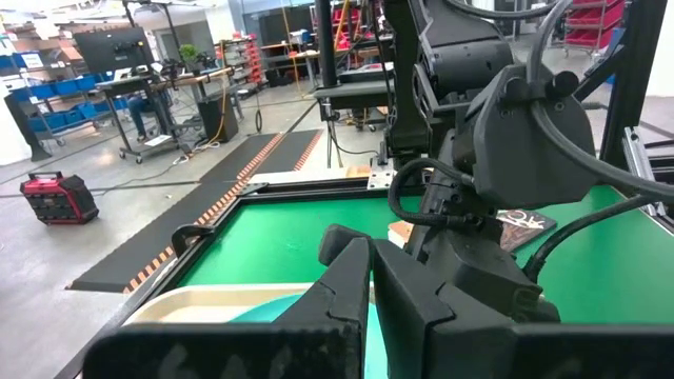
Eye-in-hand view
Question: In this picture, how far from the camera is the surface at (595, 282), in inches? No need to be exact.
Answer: 16 in.

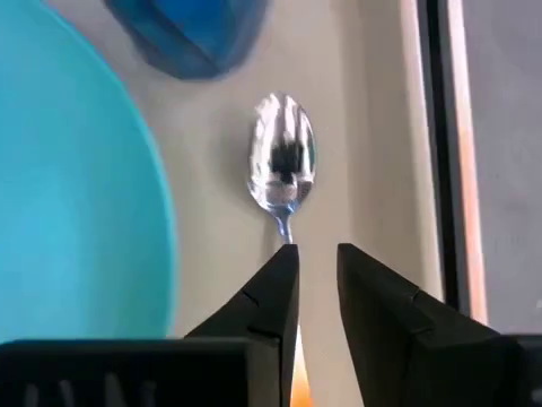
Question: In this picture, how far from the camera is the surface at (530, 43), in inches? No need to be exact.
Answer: 29 in.

